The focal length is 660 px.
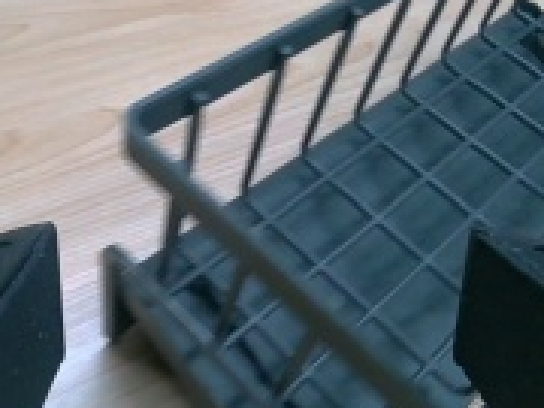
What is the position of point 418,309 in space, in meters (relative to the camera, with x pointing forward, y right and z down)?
(0.220, 0.047, 0.035)

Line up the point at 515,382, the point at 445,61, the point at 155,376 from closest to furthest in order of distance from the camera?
the point at 515,382 → the point at 155,376 → the point at 445,61

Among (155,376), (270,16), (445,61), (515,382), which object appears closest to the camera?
(515,382)

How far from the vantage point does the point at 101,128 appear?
0.26 meters

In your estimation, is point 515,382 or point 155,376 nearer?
point 515,382

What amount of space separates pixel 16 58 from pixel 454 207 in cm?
18.9

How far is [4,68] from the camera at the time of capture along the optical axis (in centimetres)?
26.9

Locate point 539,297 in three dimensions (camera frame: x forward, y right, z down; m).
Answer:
(0.081, 0.031, 0.011)

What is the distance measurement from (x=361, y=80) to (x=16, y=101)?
0.507 ft

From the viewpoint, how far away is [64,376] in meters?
0.20

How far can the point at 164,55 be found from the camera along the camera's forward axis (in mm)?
295

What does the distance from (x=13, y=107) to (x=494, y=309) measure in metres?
0.22

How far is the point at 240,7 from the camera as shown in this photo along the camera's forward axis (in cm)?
32.7

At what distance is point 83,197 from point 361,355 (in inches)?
5.50

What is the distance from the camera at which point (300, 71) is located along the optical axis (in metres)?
0.31

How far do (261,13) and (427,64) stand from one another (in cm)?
8.3

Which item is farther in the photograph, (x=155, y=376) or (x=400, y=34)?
(x=400, y=34)

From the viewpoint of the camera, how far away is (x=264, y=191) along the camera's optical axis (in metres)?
0.24

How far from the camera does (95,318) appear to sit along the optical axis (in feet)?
0.69

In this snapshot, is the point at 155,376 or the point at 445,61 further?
the point at 445,61

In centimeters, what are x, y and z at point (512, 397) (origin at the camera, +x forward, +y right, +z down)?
(8.7, 3.0, 2.5)

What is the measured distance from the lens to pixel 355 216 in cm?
24.1
